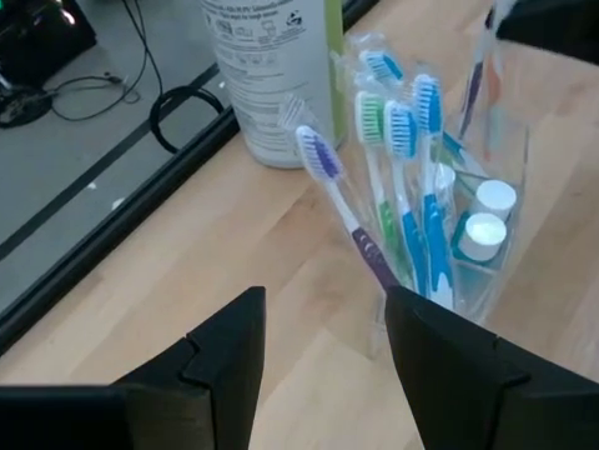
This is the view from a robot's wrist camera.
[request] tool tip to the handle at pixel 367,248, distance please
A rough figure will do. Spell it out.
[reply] one hundred twenty-five millimetres
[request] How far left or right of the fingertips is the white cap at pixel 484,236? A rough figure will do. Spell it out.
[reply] right one hundred three millimetres
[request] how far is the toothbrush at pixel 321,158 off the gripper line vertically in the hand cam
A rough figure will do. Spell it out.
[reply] up twenty millimetres
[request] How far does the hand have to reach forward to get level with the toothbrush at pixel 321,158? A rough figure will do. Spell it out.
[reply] one hundred one millimetres
